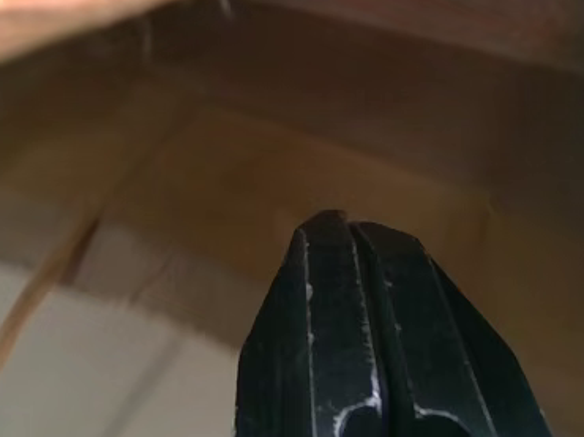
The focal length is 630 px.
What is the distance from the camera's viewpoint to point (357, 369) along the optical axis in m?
0.062

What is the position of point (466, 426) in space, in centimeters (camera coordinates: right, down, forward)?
(1.6, 1.9, 5.8)

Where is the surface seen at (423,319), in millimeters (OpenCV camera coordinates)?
(14, 11, 67)

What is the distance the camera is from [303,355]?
0.063 meters

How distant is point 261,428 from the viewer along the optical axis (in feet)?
0.202

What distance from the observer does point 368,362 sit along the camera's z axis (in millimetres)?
63

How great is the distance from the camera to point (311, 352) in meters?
0.063

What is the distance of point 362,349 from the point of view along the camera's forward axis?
64mm

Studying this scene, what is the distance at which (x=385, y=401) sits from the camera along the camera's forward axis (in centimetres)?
6.2

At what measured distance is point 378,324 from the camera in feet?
0.222

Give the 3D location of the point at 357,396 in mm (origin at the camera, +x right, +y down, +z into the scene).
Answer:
(6, 17, 61)

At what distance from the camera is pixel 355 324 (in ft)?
0.216
